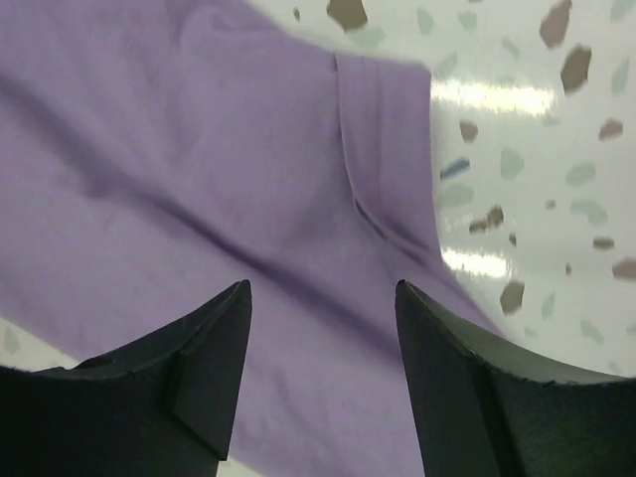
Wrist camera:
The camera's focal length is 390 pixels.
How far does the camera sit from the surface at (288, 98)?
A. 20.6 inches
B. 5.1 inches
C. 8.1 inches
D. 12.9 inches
C.

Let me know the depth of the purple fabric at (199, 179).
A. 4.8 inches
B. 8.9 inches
B.

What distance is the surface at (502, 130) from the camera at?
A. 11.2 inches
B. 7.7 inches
B.

